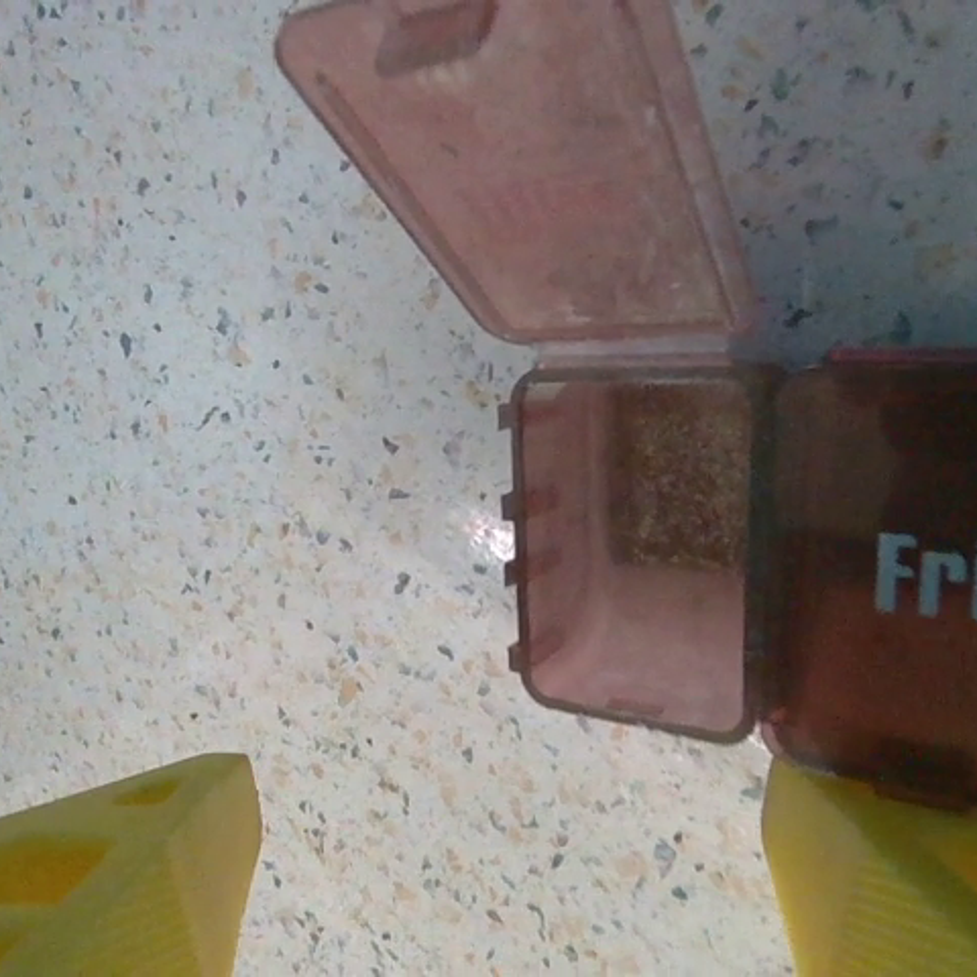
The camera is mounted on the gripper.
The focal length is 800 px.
The vertical component of the containers at pixel 800,611's offset from the gripper axis, in the wrist image, is 30mm up.
Horizontally, the containers at pixel 800,611 is offset from the gripper to the right.
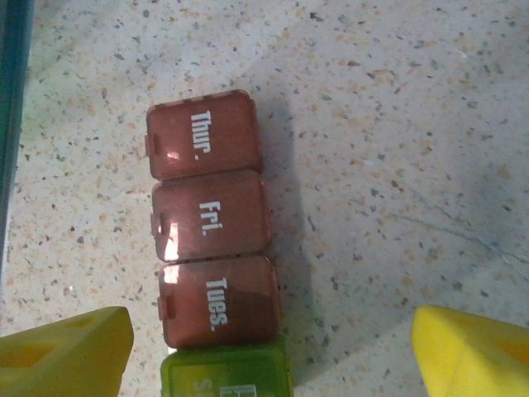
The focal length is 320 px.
The vertical component of the containers at pixel 211,219's offset from the gripper axis, in the wrist image, is 18mm up.
Horizontally, the containers at pixel 211,219 is offset from the gripper to the left.
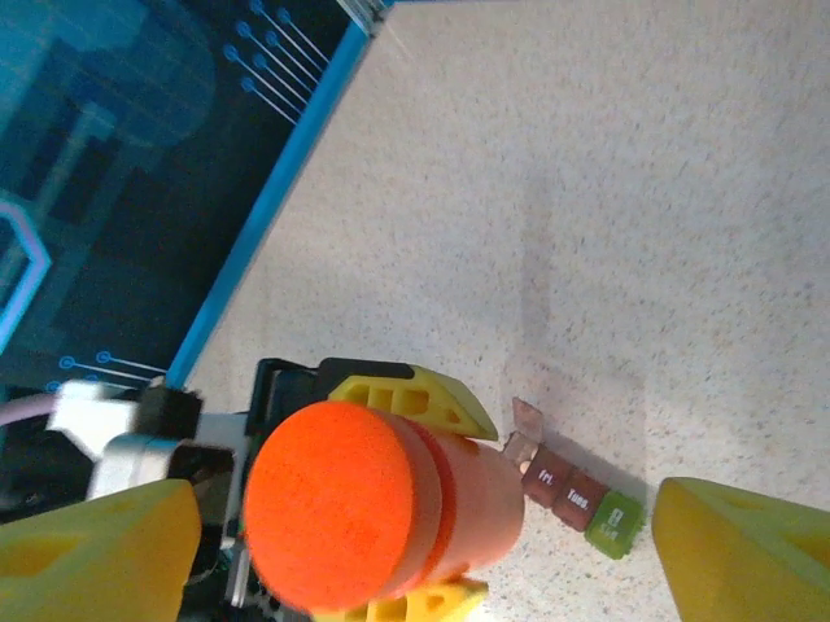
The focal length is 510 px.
The vertical component of the cap at pixel 339,518's offset from the gripper axis, in the wrist image, is 25mm down.
Horizontally, the containers at pixel 579,494 is offset from the gripper to the right.
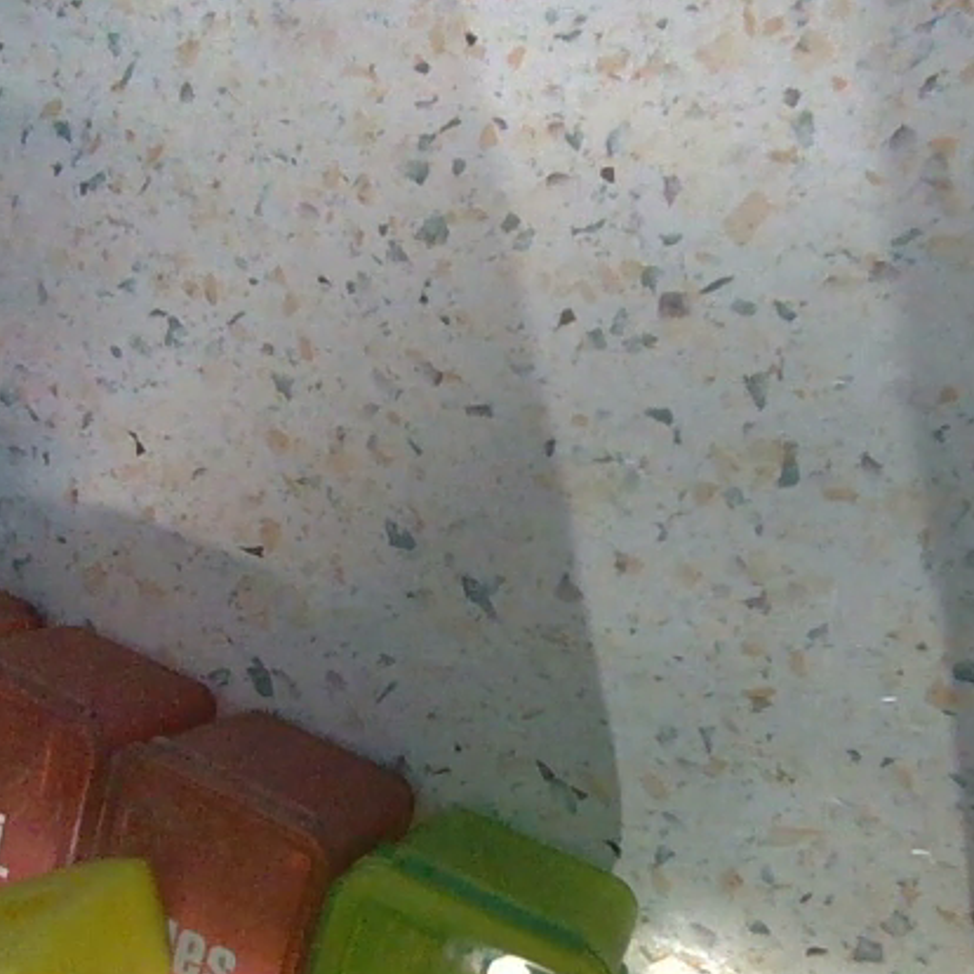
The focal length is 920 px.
The vertical component of the pill organiser at pixel 250,824's offset from the gripper axis, in the wrist image, is 8mm up.
Horizontally, the pill organiser at pixel 250,824 is offset from the gripper to the left.
